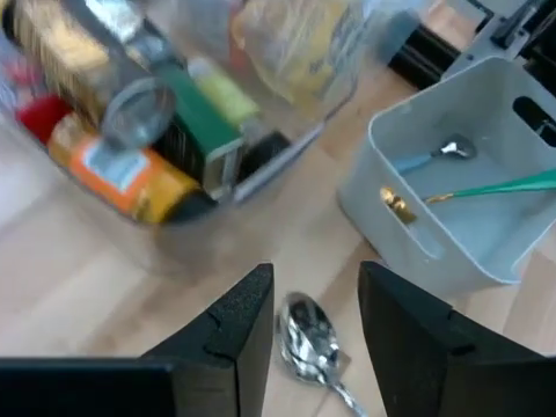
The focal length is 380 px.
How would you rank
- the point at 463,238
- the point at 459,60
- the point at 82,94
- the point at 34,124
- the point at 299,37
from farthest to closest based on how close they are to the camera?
the point at 459,60 > the point at 463,238 > the point at 299,37 > the point at 34,124 > the point at 82,94

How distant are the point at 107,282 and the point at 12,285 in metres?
0.054

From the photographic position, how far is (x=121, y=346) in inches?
8.98

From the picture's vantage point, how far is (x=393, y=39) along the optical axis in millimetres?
333

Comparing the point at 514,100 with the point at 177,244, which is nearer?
the point at 177,244

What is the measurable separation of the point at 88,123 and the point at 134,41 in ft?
0.248

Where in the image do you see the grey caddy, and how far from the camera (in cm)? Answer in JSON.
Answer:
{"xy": [454, 248], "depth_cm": 22.2}

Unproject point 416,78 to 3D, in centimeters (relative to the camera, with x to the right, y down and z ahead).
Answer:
(15.1, -14.2, 40.6)

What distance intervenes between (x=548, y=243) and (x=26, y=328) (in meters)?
0.428

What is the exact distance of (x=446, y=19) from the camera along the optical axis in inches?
18.88

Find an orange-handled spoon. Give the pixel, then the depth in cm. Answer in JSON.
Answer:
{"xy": [309, 337], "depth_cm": 25.1}

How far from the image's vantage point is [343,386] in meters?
0.247

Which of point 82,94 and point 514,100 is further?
point 514,100

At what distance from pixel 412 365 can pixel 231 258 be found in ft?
0.681

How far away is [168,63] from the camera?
258 millimetres

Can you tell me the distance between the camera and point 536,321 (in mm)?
306

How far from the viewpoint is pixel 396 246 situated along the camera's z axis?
0.271 m

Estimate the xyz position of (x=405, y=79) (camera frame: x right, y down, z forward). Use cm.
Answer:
(14.1, -14.2, 41.1)

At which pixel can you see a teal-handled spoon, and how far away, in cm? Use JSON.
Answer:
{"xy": [503, 187], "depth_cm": 31.8}

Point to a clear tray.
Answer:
(131, 139)

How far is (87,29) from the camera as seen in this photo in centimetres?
21.6
